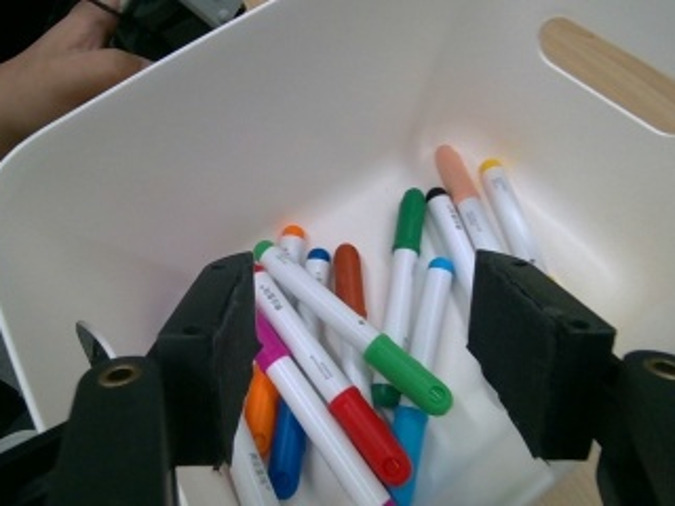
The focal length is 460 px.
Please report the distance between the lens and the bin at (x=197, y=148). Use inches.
roughly 8.2 in
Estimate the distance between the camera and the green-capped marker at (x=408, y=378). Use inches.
roughly 9.2 in
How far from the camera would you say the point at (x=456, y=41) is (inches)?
roughly 10.2 in
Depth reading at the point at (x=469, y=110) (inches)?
roughly 11.4 in
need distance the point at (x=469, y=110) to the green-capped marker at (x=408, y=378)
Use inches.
roughly 6.7 in
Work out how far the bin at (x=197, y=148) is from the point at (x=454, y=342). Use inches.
roughly 6.7 in
